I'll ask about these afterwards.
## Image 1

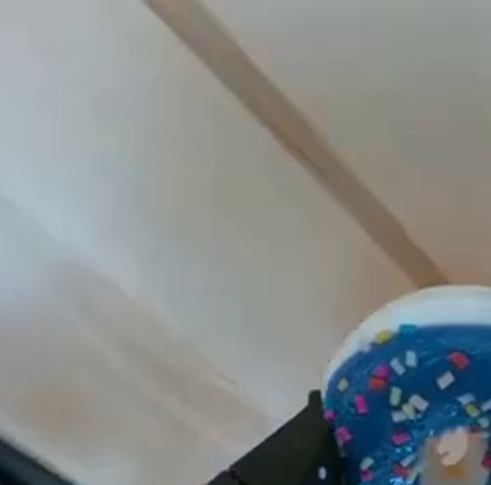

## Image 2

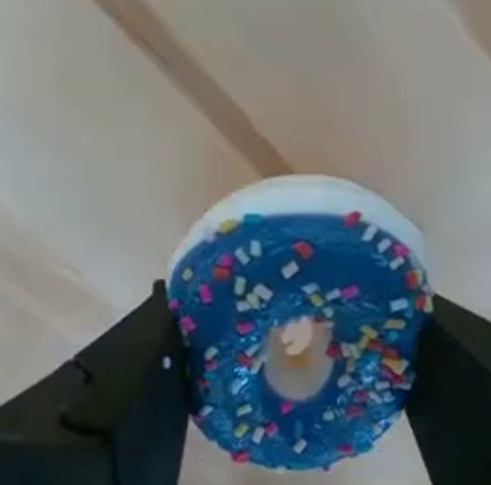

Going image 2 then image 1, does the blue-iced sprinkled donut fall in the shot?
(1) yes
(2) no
1
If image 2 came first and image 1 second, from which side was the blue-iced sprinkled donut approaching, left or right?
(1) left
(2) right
1
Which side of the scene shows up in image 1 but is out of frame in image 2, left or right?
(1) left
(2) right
1
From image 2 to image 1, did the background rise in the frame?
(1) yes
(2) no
2
